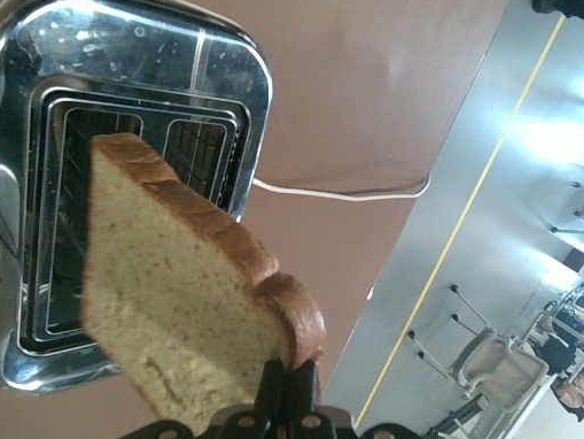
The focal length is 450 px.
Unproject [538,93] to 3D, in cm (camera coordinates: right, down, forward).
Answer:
(156.3, -79.7, 271.1)

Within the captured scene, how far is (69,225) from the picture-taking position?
0.25 m

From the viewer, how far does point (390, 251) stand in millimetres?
855

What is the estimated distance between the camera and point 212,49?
244 mm

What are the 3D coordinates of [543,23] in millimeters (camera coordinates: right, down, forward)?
(1379, -1076, 2348)

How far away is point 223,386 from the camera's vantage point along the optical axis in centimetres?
17.4

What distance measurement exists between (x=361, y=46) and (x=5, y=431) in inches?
24.28

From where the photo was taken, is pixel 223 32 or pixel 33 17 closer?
pixel 33 17

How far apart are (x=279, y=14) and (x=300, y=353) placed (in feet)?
1.34

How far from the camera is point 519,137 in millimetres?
2844

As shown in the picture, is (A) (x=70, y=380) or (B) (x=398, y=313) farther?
(B) (x=398, y=313)

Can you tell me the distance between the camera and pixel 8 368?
266 millimetres

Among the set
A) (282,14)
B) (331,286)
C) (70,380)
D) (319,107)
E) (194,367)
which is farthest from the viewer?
(331,286)

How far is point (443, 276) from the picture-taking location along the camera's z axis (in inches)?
126.42

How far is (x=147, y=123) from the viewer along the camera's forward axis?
0.802 ft

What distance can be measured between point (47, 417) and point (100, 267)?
17.00 inches

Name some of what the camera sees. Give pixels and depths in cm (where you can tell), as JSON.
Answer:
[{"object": "white cord", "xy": [348, 197]}, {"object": "toaster", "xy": [21, 179], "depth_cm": 22.1}]

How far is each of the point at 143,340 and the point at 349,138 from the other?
0.47 m
